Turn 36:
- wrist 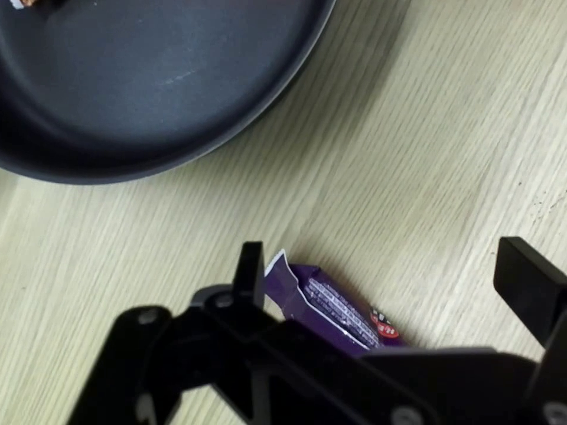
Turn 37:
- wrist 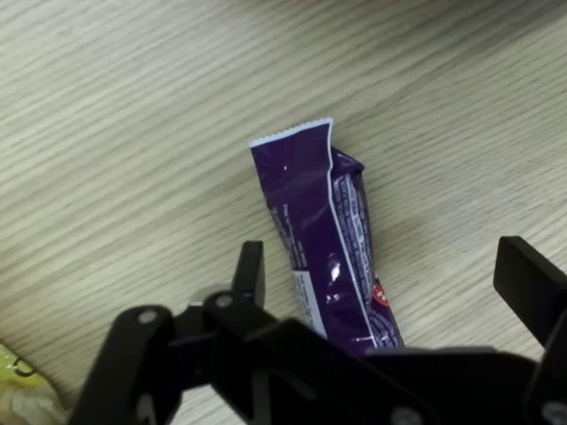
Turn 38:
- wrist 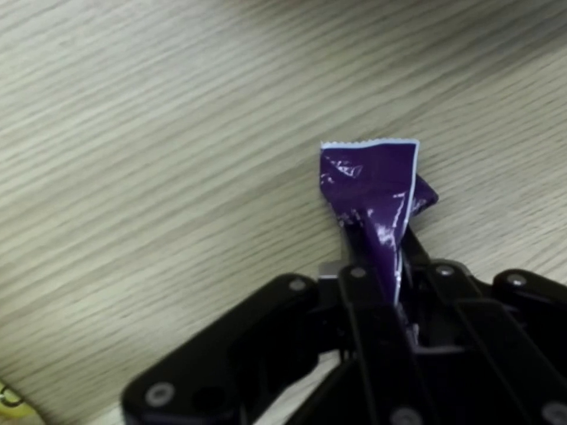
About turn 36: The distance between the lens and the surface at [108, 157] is 0.273 m.
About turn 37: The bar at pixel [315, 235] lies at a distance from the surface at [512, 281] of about 0.070 m.
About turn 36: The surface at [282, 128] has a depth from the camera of 0.267 m.
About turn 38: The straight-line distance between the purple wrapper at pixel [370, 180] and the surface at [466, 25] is 0.089 m.
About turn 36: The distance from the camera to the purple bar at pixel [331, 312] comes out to 0.240 m.
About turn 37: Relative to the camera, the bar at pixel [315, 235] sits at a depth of 0.164 m.
